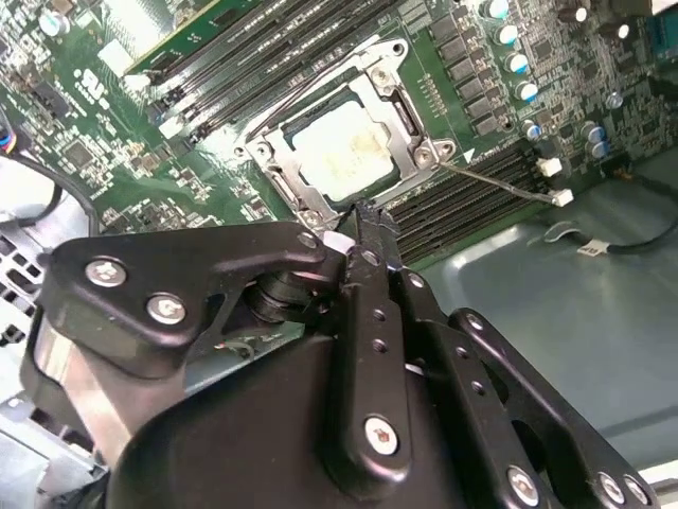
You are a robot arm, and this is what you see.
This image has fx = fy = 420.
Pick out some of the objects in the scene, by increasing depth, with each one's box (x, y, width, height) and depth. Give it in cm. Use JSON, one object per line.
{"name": "black memory slot", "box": [163, 0, 142, 81], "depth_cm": 18.6}
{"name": "blue silver capacitor", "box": [504, 52, 25, 22], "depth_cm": 19.1}
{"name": "black memory slot", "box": [181, 0, 179, 118], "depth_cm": 19.6}
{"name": "black cable", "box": [564, 172, 114, 82], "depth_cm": 19.7}
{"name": "blue silver capacitor", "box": [515, 82, 23, 21], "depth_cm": 19.8}
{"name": "white plastic connector", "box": [537, 158, 26, 19], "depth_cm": 20.7}
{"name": "blue silver capacitor", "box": [521, 120, 21, 21], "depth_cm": 20.8}
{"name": "blue silver capacitor", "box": [581, 121, 25, 23], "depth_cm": 20.8}
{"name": "green motherboard", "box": [0, 0, 675, 233], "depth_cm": 20.9}
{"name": "black memory slot", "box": [190, 0, 210, 143], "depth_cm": 21.0}
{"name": "blue silver capacitor", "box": [586, 141, 24, 18], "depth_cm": 21.3}
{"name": "white plastic connector", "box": [549, 188, 25, 19], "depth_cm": 21.6}
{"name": "black cable", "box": [0, 152, 100, 84], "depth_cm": 22.4}
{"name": "black cable", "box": [0, 185, 64, 43], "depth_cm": 23.7}

